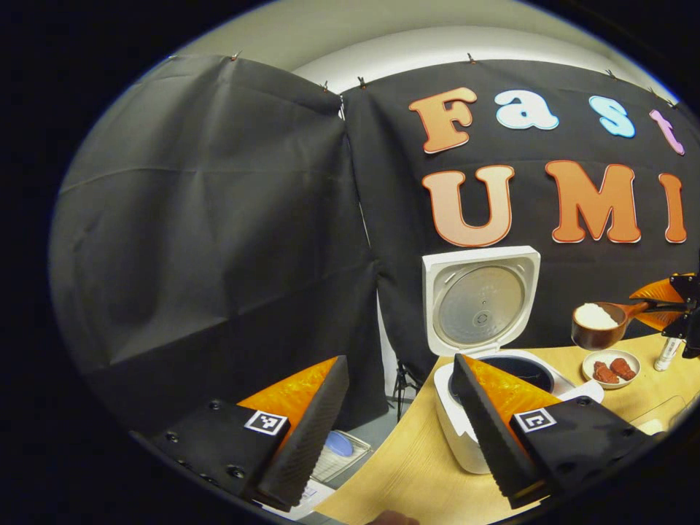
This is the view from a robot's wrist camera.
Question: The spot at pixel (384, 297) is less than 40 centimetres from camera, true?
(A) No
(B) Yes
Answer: A

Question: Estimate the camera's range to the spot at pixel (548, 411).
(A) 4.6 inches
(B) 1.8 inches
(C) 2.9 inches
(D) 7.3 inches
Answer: B

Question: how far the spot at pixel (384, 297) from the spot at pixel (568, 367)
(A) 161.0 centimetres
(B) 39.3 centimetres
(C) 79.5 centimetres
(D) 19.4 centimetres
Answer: C

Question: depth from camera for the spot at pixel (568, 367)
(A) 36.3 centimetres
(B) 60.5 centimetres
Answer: A

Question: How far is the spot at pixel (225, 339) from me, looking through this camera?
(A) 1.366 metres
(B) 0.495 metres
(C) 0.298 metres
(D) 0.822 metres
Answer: B

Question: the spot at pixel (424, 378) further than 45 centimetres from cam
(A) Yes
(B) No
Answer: A

